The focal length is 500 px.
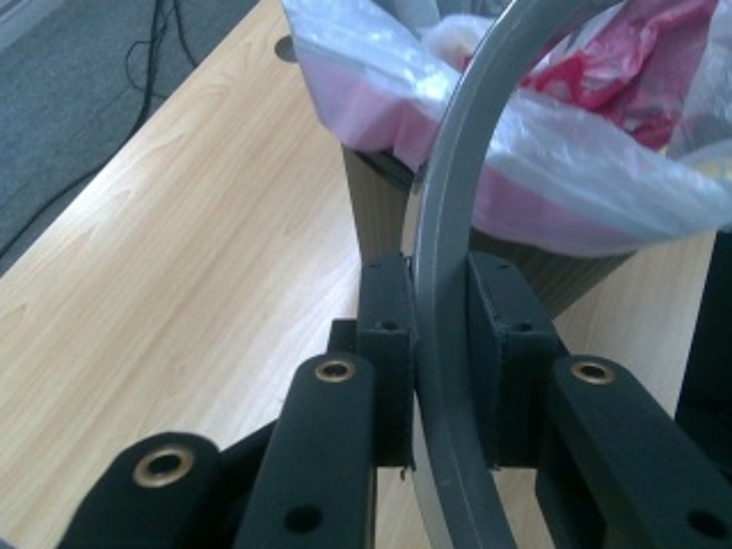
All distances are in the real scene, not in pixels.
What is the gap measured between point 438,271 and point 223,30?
160.8 cm

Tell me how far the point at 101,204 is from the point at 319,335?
0.858 ft

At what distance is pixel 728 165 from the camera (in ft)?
0.59

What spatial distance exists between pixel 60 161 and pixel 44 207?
135 mm

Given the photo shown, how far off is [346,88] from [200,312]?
317 mm

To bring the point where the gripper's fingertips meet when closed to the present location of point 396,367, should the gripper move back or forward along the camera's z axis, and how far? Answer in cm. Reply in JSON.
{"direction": "back", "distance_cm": 3.3}

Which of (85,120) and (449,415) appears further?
(85,120)

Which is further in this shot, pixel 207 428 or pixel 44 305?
pixel 44 305

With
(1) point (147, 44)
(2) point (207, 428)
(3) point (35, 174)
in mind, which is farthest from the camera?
(1) point (147, 44)

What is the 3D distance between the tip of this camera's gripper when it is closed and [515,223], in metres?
0.09

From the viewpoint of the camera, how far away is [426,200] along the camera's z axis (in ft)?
0.33

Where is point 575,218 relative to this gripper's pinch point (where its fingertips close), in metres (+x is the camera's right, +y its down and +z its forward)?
(0.061, -0.028, 0.064)

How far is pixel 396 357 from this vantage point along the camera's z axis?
0.261ft

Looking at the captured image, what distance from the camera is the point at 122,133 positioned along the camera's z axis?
1.32 metres

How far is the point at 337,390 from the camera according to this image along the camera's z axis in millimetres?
70

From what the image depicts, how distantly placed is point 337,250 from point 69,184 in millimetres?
1061

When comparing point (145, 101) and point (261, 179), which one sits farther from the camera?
point (145, 101)

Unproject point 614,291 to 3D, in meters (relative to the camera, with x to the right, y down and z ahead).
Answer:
(0.236, 0.016, 0.458)

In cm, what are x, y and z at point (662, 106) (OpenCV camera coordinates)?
(17.9, -10.2, 28.9)

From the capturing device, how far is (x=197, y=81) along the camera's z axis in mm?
578

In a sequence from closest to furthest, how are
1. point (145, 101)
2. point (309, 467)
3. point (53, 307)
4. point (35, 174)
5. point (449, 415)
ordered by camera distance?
1. point (309, 467)
2. point (449, 415)
3. point (53, 307)
4. point (35, 174)
5. point (145, 101)

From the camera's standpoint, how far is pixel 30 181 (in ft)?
4.13

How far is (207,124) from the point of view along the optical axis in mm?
550

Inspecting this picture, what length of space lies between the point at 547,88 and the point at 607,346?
0.25m

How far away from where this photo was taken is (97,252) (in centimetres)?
48.5

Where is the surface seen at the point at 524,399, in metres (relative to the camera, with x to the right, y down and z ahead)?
(0.025, 0.020, 0.078)

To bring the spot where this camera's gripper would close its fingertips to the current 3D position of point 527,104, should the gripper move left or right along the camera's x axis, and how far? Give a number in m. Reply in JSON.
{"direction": "right", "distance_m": 0.044}
